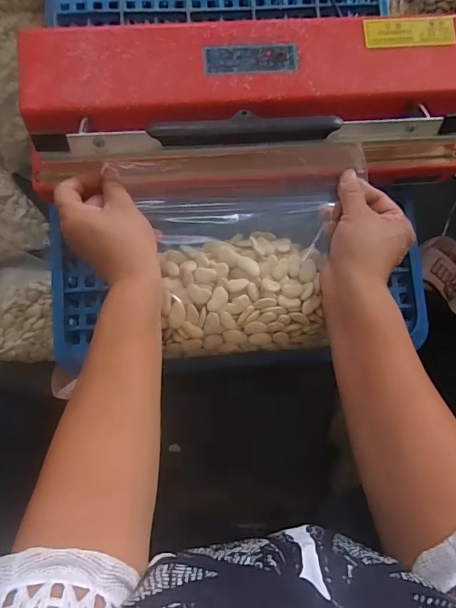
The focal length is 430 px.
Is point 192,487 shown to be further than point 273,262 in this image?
Yes

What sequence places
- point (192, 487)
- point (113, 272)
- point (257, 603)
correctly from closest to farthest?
point (257, 603), point (113, 272), point (192, 487)

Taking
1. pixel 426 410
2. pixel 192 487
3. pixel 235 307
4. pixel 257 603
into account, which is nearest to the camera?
pixel 257 603

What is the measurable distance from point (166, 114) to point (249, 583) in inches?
14.41

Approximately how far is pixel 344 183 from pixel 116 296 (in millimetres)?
226

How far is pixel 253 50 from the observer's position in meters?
0.403

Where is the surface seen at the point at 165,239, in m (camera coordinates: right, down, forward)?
(-0.058, -0.060, 0.393)

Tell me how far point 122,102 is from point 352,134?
21.5 centimetres

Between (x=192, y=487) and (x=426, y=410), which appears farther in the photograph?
(x=192, y=487)

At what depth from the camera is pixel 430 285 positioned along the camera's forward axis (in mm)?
712

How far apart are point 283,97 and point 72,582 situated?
16.10 inches

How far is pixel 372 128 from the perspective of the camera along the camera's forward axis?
0.399 meters

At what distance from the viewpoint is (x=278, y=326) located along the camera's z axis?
39.0 cm

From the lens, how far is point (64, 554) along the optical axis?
0.843 feet

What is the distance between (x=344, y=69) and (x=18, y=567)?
470 mm

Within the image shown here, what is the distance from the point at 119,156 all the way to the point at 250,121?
12.3 centimetres

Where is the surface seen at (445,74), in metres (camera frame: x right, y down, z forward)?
(0.208, -0.219, 0.409)

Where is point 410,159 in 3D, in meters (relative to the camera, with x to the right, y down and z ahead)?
(0.188, -0.149, 0.439)

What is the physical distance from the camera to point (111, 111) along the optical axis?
39.0cm

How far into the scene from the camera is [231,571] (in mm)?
236

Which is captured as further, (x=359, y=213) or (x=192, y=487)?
(x=192, y=487)

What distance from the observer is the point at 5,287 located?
68.7 centimetres

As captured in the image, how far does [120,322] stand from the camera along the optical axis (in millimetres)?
336
